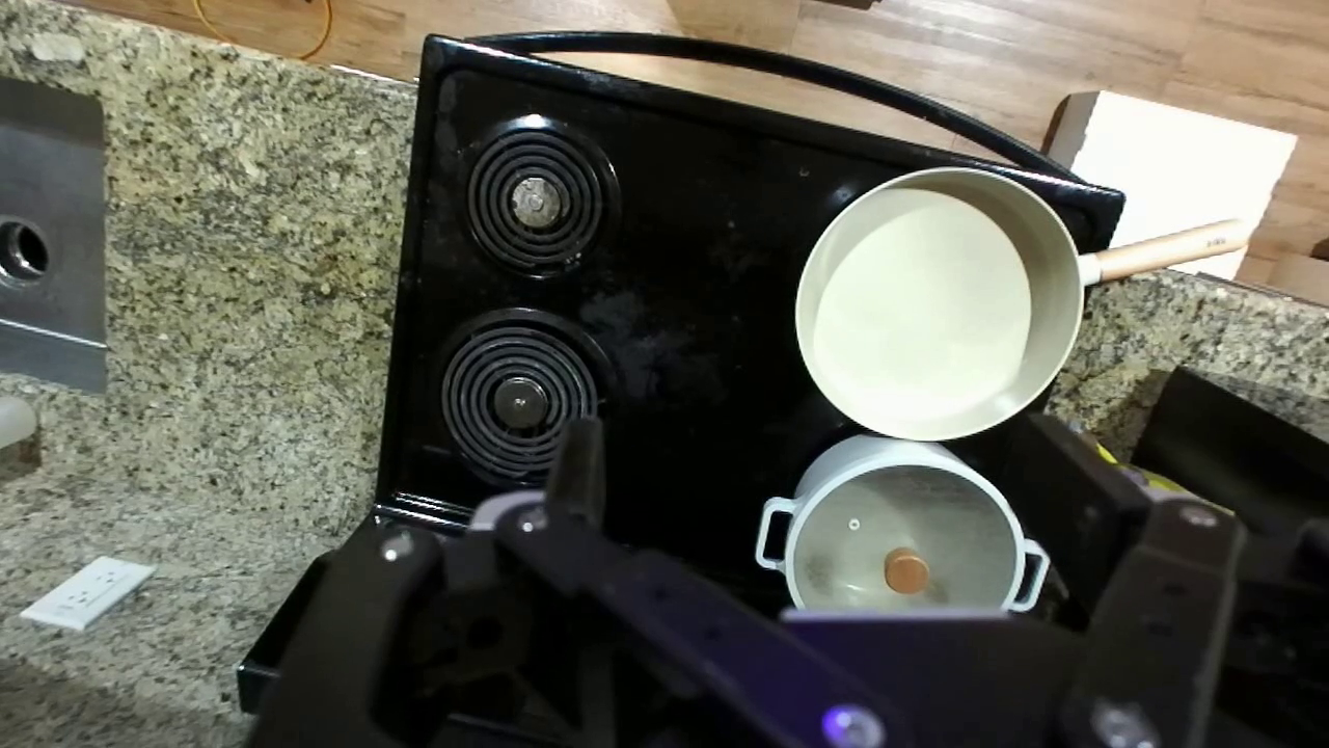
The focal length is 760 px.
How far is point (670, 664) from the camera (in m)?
0.082
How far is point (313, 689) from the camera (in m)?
0.083
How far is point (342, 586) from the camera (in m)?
0.100
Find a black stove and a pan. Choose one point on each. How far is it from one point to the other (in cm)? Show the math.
Black stove: pixel (675, 311), depth: about 72.1 cm
Pan: pixel (925, 311), depth: about 69.2 cm
Difference in the image plane: about 22.7 cm
Depth difference = 72.1 - 69.2 = 2.9 cm
Total distance = sqrt(difference in the image plane^2 + depth difference^2) = sqrt(22.7^2 + 2.9^2) = 22.9 cm
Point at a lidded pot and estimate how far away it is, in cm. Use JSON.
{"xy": [883, 519], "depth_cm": 78.3}
